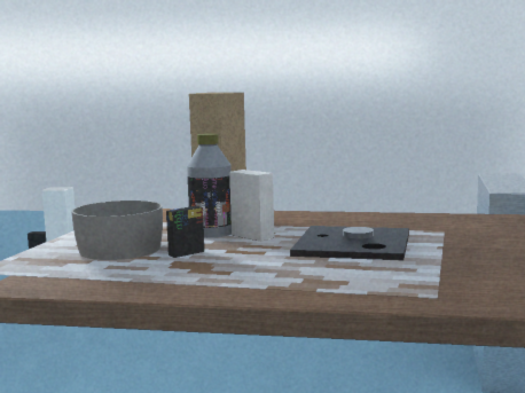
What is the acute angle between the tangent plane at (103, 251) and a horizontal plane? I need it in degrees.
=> 80
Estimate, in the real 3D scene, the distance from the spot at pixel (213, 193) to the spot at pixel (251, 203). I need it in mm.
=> 58
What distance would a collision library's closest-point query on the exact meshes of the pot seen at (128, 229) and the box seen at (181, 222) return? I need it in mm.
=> 22
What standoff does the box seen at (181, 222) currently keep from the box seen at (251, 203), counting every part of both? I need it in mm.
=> 86
